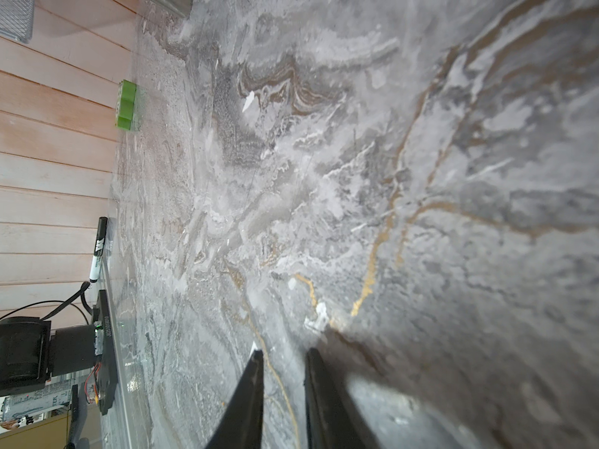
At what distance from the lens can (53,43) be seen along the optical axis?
44.7 centimetres

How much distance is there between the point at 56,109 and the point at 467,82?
706mm

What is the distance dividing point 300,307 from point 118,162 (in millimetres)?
509

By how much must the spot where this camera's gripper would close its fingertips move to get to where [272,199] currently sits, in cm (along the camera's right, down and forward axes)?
(-1.0, -6.1, 2.9)

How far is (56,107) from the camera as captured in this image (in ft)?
1.585

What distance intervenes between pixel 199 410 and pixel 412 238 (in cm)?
17.2

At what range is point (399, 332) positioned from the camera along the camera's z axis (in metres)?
0.078

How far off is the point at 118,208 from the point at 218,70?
14.31 inches

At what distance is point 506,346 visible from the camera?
61 millimetres

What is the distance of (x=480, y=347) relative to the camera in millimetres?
64

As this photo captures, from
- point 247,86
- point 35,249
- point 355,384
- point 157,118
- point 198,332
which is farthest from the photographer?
point 35,249

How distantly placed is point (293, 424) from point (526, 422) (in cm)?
8.0

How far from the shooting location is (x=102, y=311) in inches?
16.49

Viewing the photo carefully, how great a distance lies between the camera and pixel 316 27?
0.111 metres

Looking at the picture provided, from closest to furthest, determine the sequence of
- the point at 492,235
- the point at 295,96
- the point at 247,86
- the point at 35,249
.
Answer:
the point at 492,235
the point at 295,96
the point at 247,86
the point at 35,249

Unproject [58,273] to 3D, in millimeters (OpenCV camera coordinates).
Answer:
(-611, 116, 608)

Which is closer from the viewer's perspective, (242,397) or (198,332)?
(242,397)

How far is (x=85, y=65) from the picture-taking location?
486 mm

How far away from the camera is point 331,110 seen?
10.2 cm

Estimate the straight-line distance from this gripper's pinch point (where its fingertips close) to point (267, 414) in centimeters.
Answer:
4.1

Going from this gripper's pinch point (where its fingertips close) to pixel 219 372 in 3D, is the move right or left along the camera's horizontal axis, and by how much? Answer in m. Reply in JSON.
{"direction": "left", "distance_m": 0.044}

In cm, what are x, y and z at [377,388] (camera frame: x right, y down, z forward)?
(2.4, 4.8, 8.1)

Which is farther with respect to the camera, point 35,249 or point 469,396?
point 35,249

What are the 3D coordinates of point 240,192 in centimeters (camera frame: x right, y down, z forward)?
(-3.5, -1.8, 14.7)

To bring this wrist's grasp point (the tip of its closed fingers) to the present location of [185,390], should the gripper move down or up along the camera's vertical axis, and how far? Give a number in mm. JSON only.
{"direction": "down", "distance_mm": 63}

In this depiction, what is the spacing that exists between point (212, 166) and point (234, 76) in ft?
0.186

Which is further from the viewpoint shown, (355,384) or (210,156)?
(210,156)
